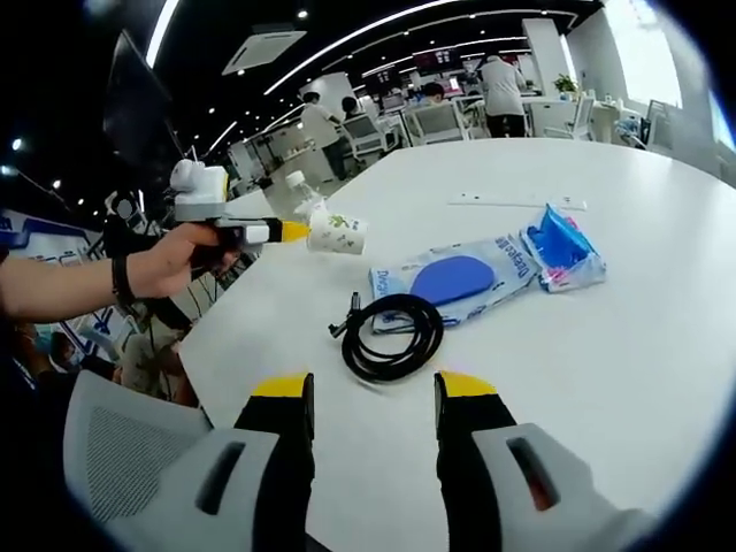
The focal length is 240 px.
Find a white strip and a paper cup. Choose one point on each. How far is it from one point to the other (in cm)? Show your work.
White strip: at (297, 69), depth ≈ 349.4 cm
Paper cup: at (334, 232), depth ≈ 33.1 cm
Gap across the image ≈ 433.3 cm
Depth gap = 349.4 - 33.1 = 316.3 cm
Total distance = √(gap across the image² + depth gap²) = √(433.3² + 316.3²) = 536.5 cm
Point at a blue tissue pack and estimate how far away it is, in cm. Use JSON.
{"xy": [464, 278], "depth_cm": 28.8}
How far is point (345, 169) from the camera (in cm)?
356.0
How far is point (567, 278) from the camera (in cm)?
21.5
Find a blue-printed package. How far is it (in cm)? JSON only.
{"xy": [514, 269], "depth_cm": 26.3}
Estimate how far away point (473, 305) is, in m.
0.262
